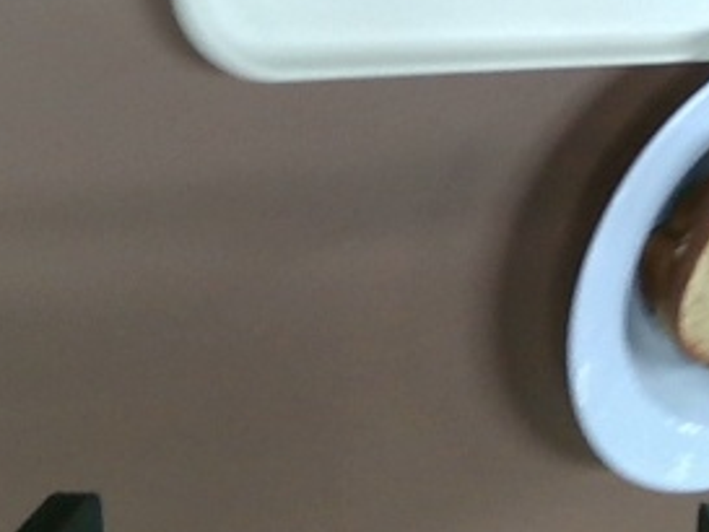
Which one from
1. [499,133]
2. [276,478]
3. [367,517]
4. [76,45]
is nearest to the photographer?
[76,45]

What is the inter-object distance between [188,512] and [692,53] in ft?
0.871

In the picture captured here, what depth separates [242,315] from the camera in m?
0.368

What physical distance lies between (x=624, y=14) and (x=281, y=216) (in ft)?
0.501

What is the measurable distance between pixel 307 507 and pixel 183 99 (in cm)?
17.9

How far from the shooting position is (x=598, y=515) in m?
0.494

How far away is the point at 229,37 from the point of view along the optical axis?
1.038ft

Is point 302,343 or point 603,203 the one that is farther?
point 603,203

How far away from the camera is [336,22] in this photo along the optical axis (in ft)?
1.085

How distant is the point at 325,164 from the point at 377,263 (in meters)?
0.047

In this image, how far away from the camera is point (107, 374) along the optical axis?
358mm

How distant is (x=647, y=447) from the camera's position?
44.4 centimetres

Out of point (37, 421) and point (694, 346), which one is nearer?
point (37, 421)

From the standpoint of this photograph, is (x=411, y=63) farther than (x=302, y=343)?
No

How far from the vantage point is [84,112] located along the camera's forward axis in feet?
1.038

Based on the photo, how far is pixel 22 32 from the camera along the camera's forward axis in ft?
0.982

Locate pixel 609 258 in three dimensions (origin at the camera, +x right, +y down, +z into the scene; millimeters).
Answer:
(99, -3, 384)

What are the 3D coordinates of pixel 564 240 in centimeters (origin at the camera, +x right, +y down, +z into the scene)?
(8.8, -1.1, 41.2)

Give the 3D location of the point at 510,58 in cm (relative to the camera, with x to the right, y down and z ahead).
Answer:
(5.8, -7.7, 36.3)

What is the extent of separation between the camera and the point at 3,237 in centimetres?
32.3

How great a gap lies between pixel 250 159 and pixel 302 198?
0.082 feet

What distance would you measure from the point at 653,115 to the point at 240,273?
0.592 ft

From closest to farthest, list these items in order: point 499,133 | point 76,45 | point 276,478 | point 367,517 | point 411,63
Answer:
point 76,45
point 411,63
point 499,133
point 276,478
point 367,517
